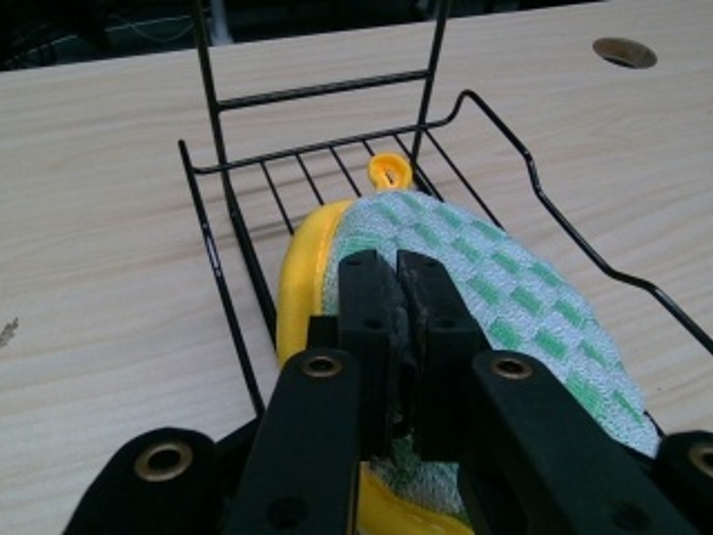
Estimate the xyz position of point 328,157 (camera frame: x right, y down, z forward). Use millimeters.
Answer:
(-16, -65, 283)

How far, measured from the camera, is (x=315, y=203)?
26.0cm

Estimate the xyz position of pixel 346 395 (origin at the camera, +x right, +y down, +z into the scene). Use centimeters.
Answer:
(-0.1, 1.7, 6.5)

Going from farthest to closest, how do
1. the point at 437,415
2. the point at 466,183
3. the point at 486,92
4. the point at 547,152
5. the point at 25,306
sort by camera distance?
the point at 486,92
the point at 547,152
the point at 466,183
the point at 25,306
the point at 437,415

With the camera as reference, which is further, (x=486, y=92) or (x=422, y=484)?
(x=486, y=92)

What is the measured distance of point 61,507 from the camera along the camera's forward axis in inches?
6.41

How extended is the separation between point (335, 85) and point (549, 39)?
0.26 meters

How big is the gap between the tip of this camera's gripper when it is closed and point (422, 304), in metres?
0.03

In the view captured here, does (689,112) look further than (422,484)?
Yes

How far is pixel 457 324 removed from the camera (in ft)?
0.27

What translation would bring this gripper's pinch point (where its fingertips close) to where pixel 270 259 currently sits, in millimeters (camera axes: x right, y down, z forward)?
(-49, -11, 121)

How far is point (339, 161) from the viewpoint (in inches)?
10.59

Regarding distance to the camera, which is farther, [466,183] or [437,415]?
[466,183]

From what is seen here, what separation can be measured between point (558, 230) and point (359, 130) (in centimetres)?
13.2

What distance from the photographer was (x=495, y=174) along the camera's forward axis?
11.19 inches

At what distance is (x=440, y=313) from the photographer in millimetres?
86

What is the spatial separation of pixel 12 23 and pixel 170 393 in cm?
160.0

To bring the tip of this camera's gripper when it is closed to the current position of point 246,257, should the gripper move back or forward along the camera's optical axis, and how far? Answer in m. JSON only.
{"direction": "forward", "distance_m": 0.117}

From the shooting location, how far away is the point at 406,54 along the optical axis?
1.192 feet

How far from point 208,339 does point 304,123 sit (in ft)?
0.52

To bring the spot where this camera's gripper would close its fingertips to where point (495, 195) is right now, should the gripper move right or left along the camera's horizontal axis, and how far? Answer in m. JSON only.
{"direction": "right", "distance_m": 0.071}

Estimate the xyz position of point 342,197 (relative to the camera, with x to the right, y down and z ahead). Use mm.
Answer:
(-8, -38, 264)

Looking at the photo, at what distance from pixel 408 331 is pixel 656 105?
0.34m

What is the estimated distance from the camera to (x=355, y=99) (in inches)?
12.70

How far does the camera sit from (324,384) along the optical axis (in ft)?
0.22

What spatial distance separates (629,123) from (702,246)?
10.8 centimetres

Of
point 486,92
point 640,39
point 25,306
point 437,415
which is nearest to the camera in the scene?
point 437,415
